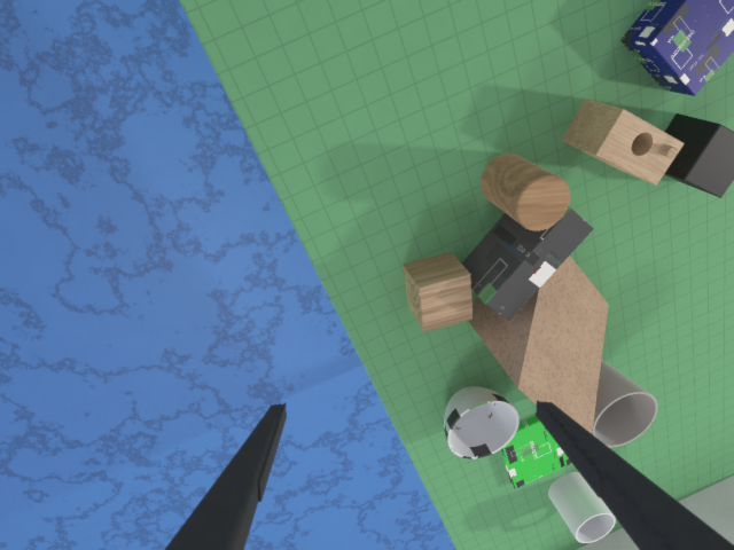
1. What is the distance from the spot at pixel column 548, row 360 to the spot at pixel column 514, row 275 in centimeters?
10.5 centimetres
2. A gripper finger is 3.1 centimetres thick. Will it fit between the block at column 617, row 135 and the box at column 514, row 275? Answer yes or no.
yes
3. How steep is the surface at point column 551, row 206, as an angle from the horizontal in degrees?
0°
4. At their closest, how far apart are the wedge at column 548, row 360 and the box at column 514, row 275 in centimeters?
1.2 centimetres
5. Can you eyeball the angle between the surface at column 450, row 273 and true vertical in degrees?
1°
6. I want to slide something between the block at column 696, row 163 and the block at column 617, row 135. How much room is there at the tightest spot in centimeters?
2.7 centimetres
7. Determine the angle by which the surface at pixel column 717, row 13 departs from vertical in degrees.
90°
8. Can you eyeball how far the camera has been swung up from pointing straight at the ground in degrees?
31°
